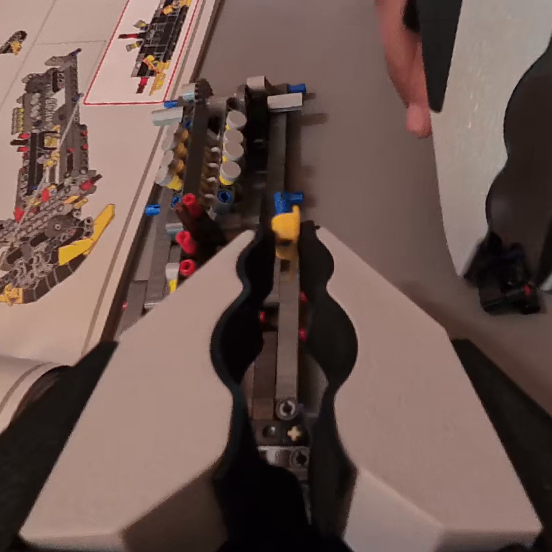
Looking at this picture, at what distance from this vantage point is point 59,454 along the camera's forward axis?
0.074 m

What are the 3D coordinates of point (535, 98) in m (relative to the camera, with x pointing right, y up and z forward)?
(0.116, 0.078, 0.229)

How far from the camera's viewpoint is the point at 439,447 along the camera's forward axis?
0.243 ft

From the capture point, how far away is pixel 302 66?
270 mm

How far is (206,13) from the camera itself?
0.991 ft

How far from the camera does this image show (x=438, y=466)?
0.071m

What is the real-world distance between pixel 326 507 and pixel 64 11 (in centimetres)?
32.8

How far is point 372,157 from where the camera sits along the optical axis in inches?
9.17

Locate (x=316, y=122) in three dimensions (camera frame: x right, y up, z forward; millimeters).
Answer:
(20, 73, 250)

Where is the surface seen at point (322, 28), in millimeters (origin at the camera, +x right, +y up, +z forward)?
(26, 131, 280)

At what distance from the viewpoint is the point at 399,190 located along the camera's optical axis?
0.222 meters

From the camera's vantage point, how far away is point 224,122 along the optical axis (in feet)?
0.726

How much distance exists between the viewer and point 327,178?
233mm
